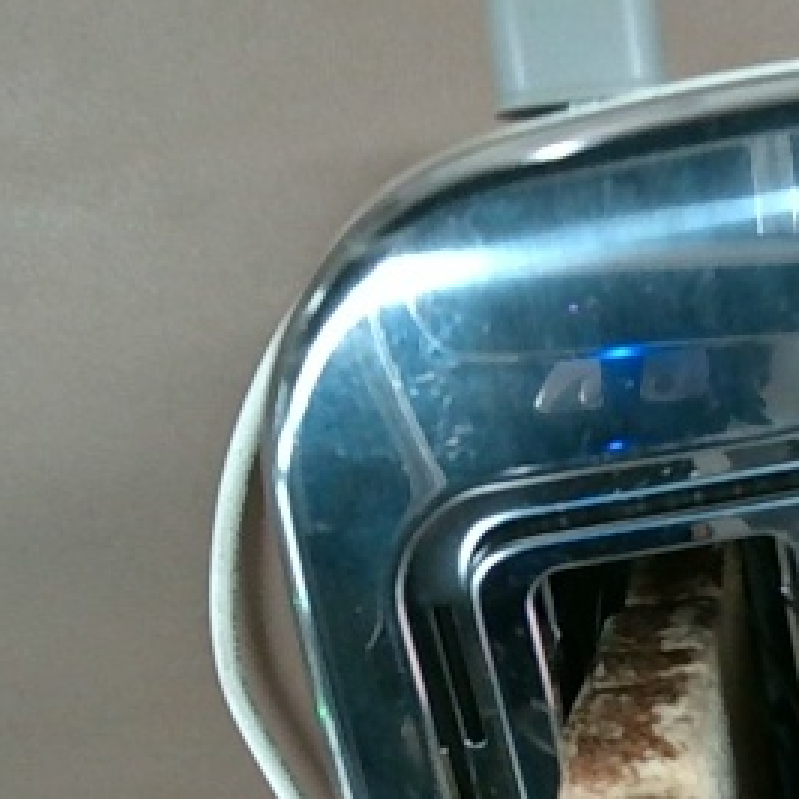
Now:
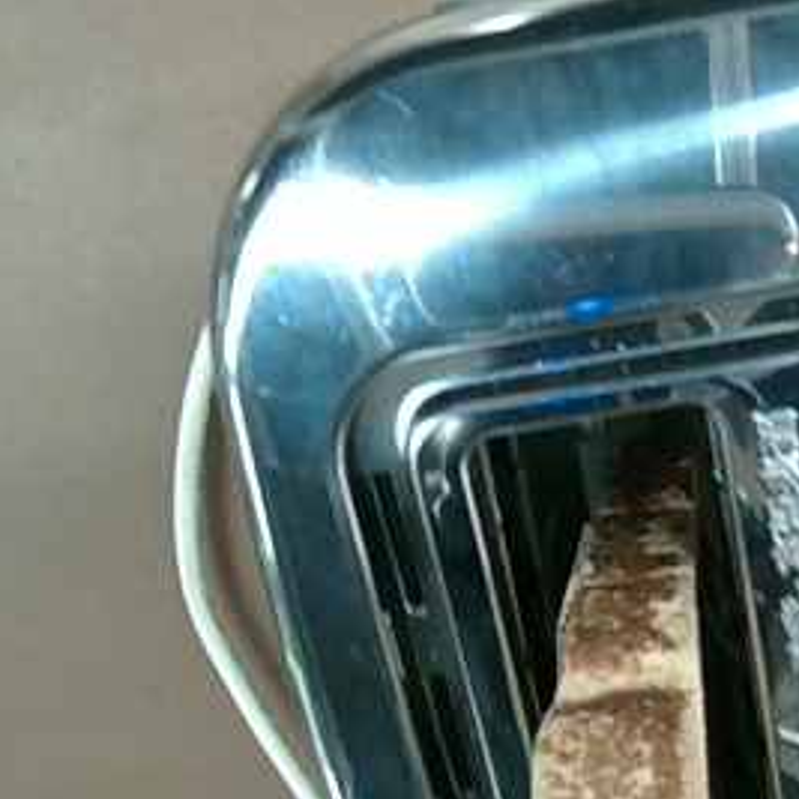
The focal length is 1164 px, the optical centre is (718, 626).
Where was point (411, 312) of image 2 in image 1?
[476, 446]
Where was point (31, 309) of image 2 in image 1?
[68, 390]
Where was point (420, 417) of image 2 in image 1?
[482, 551]
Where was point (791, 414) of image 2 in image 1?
out of view
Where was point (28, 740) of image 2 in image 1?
out of view
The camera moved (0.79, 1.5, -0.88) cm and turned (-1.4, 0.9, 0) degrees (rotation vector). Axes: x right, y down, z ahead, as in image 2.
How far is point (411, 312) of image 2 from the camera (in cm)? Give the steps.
Same point in image 1: (476, 446)
Lens distortion: small
Corrected for the turn = (476, 446) rotated by (1.4, -0.9, 0) degrees = (456, 416)
Disparity in y = 416 - 312 = 104 px
Pixels from centre = 416 - 626 = -210 px
Depth = (focal length * move down - pixels from centre * move ahead) / disparity = (1164 * 1.5 - (-210) * (-0.88)) / 104 = (1746 - 184.8) / 104 = 1561.2 / 104 = 15.0 cm
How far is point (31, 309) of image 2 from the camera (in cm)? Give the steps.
Same point in image 1: (68, 390)
Lens distortion: too large to triangulate
Depth ≈ 31.3 cm
